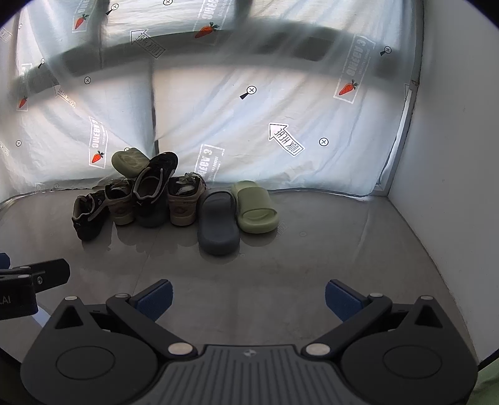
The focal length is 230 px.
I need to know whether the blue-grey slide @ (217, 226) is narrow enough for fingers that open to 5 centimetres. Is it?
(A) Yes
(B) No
(B) No
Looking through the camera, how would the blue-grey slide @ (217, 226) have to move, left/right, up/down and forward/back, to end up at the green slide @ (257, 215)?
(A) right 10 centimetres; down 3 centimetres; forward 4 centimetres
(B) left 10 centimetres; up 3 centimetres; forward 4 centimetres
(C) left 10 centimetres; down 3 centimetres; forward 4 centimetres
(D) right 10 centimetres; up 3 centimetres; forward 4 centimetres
(D) right 10 centimetres; up 3 centimetres; forward 4 centimetres
